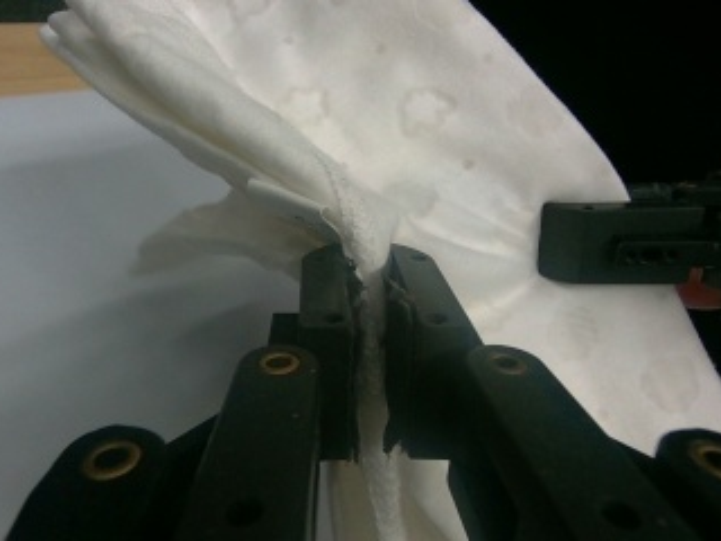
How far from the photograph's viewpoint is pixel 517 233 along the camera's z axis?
0.137 metres

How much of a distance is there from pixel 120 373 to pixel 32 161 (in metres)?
0.131

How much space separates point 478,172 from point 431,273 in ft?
0.165

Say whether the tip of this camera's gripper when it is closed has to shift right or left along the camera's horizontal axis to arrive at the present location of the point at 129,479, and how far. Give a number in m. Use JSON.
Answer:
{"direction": "left", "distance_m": 0.025}

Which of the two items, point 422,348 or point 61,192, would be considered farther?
point 61,192

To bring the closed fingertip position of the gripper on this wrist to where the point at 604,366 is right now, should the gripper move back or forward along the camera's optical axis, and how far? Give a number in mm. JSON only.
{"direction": "forward", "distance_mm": 22}

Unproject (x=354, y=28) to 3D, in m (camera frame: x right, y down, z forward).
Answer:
(-0.002, -0.067, 0.136)

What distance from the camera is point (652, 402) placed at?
0.139m

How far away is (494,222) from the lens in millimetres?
133

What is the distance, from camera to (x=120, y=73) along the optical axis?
96 millimetres

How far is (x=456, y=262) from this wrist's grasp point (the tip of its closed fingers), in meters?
0.026

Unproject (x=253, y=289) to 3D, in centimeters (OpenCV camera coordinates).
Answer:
(-5.8, 1.0, 26.1)

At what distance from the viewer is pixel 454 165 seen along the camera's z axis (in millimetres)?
131

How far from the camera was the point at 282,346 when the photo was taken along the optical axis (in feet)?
0.246

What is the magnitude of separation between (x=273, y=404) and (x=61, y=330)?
0.187 metres

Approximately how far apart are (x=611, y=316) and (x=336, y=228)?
0.293 ft

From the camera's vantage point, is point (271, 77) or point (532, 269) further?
point (532, 269)

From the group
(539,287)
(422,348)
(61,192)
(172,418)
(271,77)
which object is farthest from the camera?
(61,192)

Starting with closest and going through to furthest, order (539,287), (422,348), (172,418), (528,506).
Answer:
(528,506)
(422,348)
(539,287)
(172,418)

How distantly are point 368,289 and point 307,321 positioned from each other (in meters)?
0.020

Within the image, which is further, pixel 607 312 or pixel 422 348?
pixel 607 312

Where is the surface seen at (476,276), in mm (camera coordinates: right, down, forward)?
(29, 1, 125)

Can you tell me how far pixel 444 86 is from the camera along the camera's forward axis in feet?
0.446

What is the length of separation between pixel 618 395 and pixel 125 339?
0.635ft

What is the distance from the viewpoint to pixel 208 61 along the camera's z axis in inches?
3.98

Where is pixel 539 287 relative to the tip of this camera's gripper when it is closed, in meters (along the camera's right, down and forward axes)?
(0.050, -0.003, 0.027)

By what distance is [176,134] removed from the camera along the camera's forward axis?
0.095 metres
